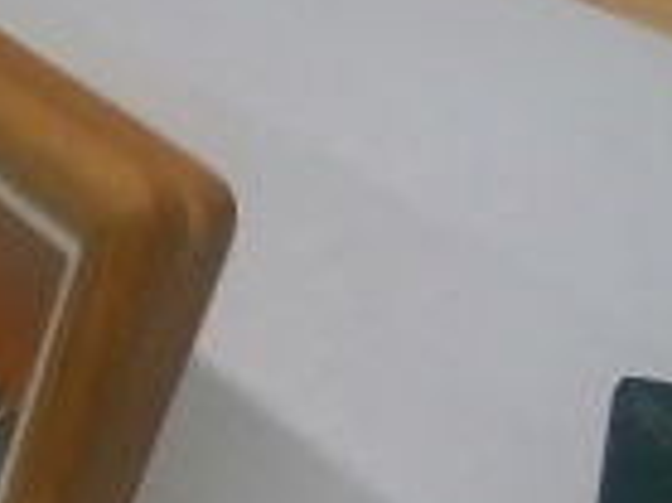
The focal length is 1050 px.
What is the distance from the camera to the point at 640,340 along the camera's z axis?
0.999ft

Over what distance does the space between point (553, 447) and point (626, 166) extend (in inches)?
4.91

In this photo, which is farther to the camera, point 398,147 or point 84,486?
point 398,147

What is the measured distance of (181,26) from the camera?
16.13 inches

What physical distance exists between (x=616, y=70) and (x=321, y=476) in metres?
0.22

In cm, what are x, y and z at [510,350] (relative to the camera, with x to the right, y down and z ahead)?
(4.6, 2.7, 29.7)

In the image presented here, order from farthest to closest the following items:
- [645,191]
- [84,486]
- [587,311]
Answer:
1. [645,191]
2. [587,311]
3. [84,486]

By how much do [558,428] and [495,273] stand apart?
0.189 ft

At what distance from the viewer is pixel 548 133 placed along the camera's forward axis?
37.5 centimetres

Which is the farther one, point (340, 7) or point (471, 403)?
point (340, 7)

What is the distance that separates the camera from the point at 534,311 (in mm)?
309

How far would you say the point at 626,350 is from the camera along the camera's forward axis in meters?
0.30

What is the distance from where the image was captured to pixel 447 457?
0.27 m

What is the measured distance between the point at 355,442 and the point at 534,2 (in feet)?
0.77

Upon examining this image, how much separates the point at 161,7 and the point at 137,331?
285 mm

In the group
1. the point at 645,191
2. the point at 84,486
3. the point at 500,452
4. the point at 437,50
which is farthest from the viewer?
the point at 437,50

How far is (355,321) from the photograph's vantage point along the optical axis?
0.981ft

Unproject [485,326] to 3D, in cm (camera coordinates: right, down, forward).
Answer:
(4.0, 2.1, 30.3)

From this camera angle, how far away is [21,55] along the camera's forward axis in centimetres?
18.0

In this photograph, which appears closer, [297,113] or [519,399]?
[519,399]

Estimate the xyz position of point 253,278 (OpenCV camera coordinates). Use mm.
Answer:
(-24, 8, 307)

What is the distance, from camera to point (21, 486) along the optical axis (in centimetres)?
17.1

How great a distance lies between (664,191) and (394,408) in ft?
0.43
